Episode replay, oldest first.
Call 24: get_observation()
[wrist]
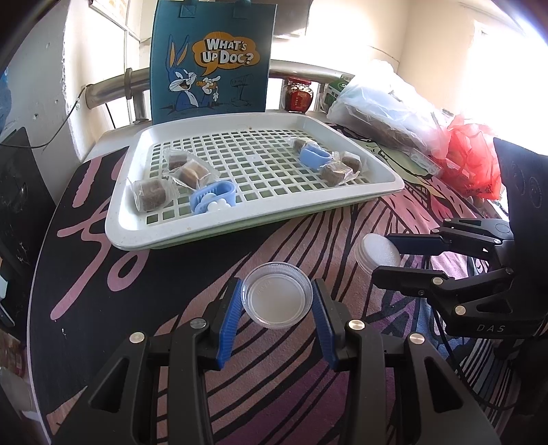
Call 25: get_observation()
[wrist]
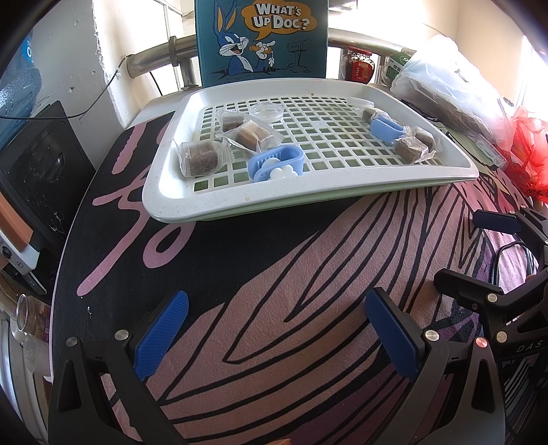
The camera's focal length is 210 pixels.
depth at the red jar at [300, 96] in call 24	48.0 centimeters
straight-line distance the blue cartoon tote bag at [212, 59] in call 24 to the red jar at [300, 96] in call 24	25.8 centimeters
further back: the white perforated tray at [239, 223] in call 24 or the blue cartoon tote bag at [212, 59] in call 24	the blue cartoon tote bag
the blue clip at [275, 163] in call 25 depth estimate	13.1 centimeters
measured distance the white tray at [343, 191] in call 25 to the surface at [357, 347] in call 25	8.7 centimeters
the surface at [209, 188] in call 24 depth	16.7 centimeters
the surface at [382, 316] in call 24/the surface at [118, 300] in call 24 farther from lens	the surface at [382, 316] in call 24
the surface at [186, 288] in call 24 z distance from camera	13.7 centimeters
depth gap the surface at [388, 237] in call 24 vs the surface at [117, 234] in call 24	4.7 centimeters
